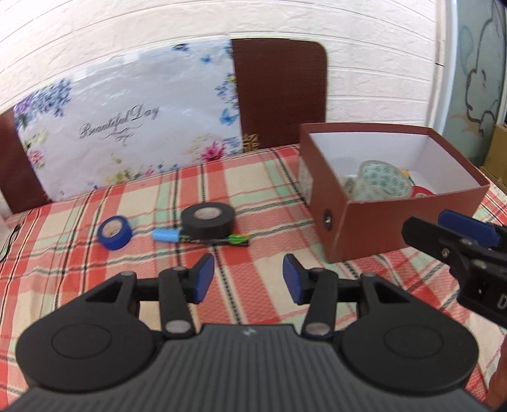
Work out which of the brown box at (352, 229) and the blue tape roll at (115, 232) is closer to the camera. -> the brown box
